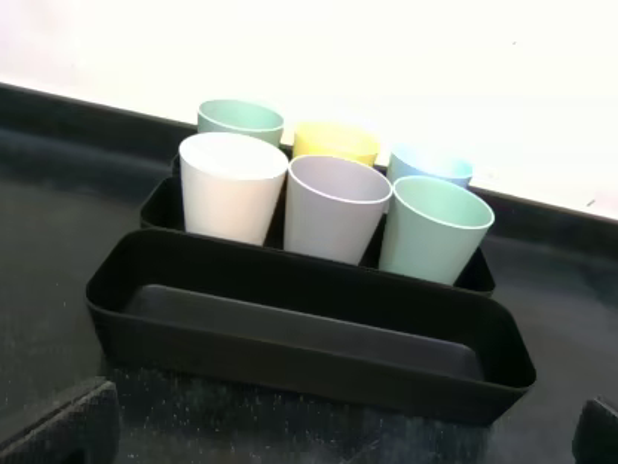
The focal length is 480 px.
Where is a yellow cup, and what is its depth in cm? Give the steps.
Position in the image: (324, 139)
Edges: (294, 137), (378, 147)
Apparent size = √((378 − 294)² + (147 − 137)²) = 85 px
Actual size ≈ 7.5 cm
Distance = focal length × actual size / apparent size = 480 × 7.5 / 85 = 42.4 cm
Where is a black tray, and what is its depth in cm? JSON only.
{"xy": [232, 311], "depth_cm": 33.5}
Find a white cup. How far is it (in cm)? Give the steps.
Position in the image: (251, 180)
Edges: (181, 177), (276, 194)
Apparent size = √((276 − 181)² + (194 − 177)²) = 97 px
Actual size ≈ 6.6 cm
Distance = focal length × actual size / apparent size = 480 × 6.6 / 97 = 32.7 cm
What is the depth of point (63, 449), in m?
0.08
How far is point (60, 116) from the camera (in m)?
0.48
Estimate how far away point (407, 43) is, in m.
0.43
